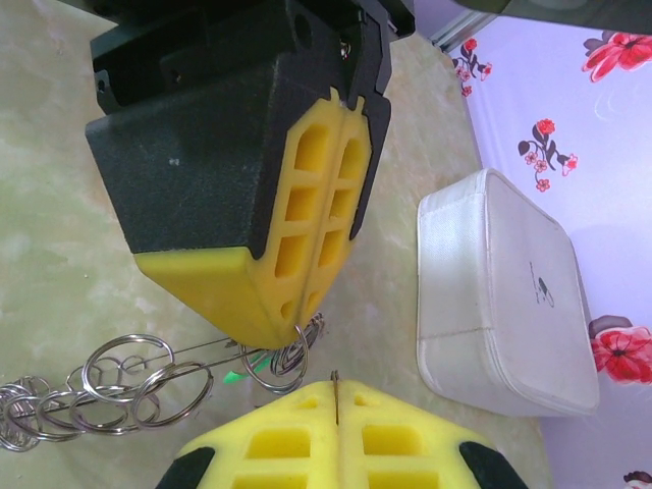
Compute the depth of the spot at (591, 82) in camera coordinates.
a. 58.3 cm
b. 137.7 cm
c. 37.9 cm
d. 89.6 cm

a

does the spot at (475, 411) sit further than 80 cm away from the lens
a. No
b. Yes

a

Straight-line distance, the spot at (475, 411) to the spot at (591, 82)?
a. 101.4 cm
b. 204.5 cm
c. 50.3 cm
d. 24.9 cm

c

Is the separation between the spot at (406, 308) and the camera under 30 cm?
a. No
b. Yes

a

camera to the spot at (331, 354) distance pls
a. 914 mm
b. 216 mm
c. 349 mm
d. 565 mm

c

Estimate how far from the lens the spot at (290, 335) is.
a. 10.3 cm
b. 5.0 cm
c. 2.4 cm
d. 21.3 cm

a

